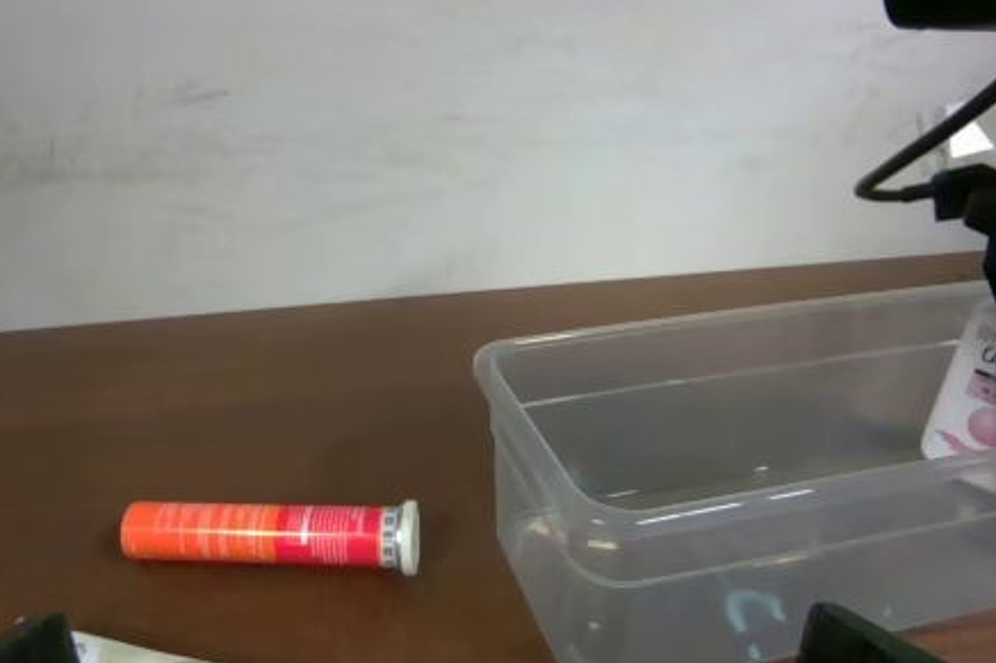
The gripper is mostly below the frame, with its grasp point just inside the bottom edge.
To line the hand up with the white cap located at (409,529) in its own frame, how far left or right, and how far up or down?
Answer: 1.6 cm left, 13.3 cm down
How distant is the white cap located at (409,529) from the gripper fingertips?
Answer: About 24.2 cm
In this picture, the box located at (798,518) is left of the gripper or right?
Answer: Right
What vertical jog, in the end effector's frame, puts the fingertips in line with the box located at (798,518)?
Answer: 8.1 cm down
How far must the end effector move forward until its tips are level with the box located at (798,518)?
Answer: About 13.9 cm
